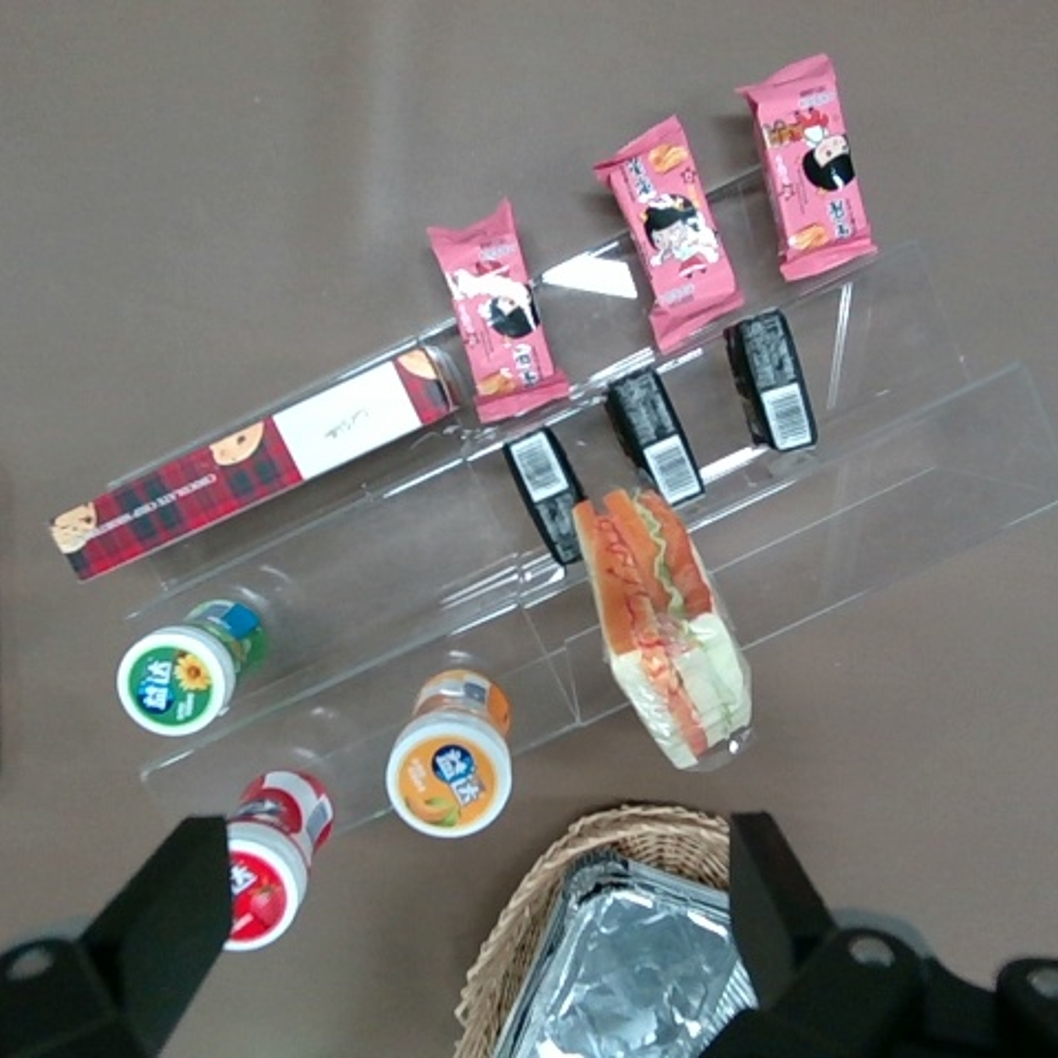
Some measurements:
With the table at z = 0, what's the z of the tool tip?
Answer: approx. 43.9 cm
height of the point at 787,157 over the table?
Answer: approx. 6.6 cm
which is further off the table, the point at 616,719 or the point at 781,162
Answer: the point at 781,162
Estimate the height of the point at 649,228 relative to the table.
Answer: approx. 6.6 cm
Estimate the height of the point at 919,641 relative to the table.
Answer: approx. 0.0 cm
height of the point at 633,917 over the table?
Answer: approx. 5.3 cm
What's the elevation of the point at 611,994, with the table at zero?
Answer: approx. 4.5 cm
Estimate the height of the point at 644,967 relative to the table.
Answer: approx. 4.6 cm
